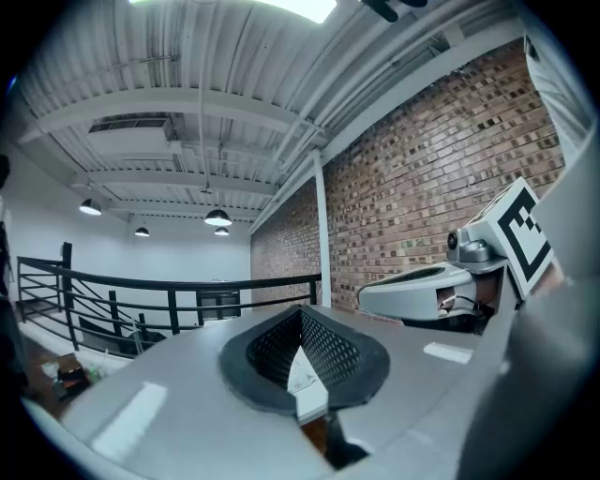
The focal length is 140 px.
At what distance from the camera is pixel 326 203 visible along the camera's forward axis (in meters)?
1.757

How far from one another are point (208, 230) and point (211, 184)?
3.677 meters

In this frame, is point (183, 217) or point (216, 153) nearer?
point (216, 153)

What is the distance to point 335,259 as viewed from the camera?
62.43 inches

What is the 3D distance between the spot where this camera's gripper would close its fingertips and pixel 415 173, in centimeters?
122.1

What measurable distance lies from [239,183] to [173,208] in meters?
2.909

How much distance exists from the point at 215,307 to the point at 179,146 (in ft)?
7.002

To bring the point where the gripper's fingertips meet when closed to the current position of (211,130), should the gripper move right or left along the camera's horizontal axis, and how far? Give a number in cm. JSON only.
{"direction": "left", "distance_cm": 133.2}

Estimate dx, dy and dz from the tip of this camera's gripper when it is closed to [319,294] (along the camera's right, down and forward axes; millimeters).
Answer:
(250, 711, 1693)

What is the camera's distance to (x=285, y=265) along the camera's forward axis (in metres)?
2.841

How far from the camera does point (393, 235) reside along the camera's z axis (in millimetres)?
1000

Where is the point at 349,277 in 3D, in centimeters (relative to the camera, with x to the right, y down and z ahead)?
(50.5, 41.4, 137.7)

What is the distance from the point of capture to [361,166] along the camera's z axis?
50.02 inches

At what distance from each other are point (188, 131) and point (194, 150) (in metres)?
0.320

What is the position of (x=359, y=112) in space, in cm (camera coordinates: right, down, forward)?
(78.2, -165.3, 141.4)

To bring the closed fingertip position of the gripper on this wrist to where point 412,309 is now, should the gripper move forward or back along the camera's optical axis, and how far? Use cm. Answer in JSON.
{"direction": "back", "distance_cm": 3.2}

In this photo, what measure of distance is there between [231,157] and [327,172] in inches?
72.89

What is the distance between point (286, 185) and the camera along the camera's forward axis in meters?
2.572

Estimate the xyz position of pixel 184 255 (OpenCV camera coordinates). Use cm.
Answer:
(-482.5, 74.5, 493.5)

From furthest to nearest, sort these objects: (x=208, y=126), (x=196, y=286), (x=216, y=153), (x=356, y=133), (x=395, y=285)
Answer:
1. (x=216, y=153)
2. (x=208, y=126)
3. (x=356, y=133)
4. (x=196, y=286)
5. (x=395, y=285)

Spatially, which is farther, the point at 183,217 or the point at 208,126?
the point at 183,217

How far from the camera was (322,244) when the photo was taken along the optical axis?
4.968 ft

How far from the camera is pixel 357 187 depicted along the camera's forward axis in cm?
132.1

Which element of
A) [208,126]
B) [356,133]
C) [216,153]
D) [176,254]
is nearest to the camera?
[356,133]

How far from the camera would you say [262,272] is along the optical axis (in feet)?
14.665

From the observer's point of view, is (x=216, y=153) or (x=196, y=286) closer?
(x=196, y=286)

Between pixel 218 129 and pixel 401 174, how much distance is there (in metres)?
2.397
